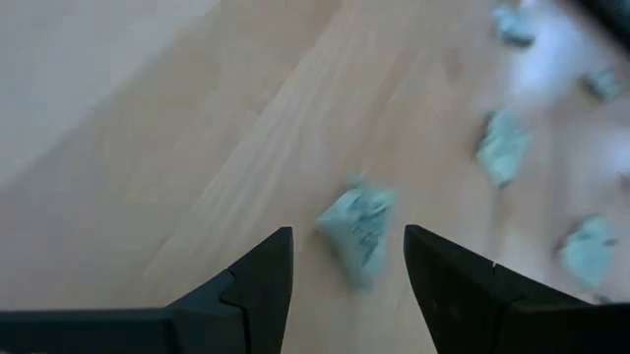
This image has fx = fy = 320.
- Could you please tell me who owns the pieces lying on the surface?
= Sorry, the photo can't tell me that.
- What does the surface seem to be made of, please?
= It looks like light wood.
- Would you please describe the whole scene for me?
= A black two-fingered gripper is held over a light, wood-toned surface. Several pale blue-green, crumpled-looking pieces are scattered on it, one of them in view between the fingers and the others off to the right. The picture is rather blurry.
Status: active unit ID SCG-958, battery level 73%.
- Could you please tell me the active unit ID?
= It's SCG-958.
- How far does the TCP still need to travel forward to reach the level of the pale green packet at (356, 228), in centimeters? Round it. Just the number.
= 2
